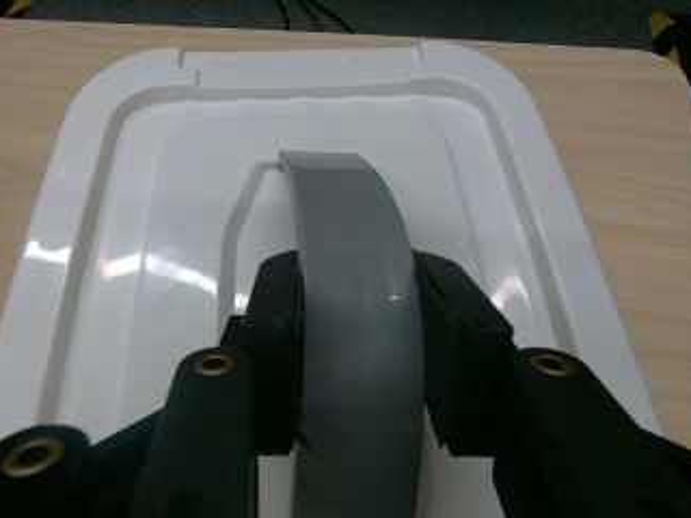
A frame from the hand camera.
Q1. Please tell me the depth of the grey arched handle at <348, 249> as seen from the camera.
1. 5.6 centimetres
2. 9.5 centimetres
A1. 2

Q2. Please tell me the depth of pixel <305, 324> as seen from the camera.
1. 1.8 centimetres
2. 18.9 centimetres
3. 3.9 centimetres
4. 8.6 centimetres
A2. 4

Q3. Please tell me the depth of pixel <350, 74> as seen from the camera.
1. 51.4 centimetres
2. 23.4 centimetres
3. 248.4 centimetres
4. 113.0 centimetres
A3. 2

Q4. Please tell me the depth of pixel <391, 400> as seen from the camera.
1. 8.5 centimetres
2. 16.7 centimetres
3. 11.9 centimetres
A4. 1

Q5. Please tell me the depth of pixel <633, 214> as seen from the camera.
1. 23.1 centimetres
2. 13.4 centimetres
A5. 1

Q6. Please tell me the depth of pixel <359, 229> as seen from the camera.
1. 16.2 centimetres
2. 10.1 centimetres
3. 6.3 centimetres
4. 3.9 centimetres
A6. 2

